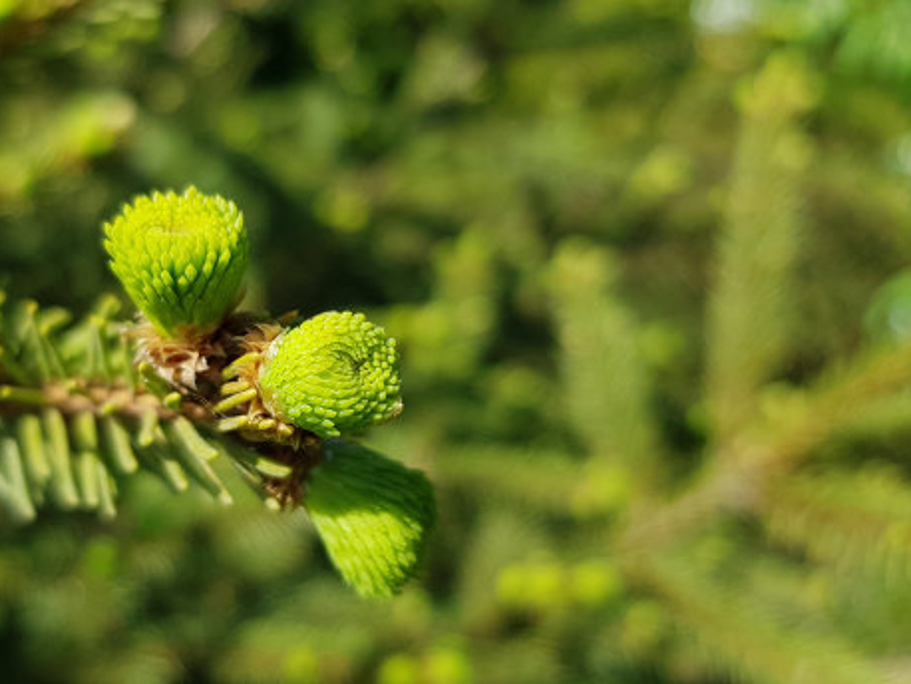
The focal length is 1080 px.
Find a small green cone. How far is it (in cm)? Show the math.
Location: (370, 517)
Endpoints: (339, 442), (398, 591)
Size in the image = √((398 − 339)² + (591 − 442)²) = 160 px
Physical size ≈ 2.0 cm
Depth = focal length × physical size ÷ size in the image = 1080 × 2.0 ÷ 160 = 13.5 cm
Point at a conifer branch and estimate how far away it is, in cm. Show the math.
Location: (758, 243)
Endpoints: (727, 438), (786, 56)
Size in the image = √((786 − 727)² + (438 − 56)²) = 387 px
Physical size ≈ 10.0 cm
Depth = focal length × physical size ÷ size in the image = 1080 × 10.0 ÷ 387 = 27.9 cm
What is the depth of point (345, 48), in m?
0.370
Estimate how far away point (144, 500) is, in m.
0.264
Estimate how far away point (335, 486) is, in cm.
13.6
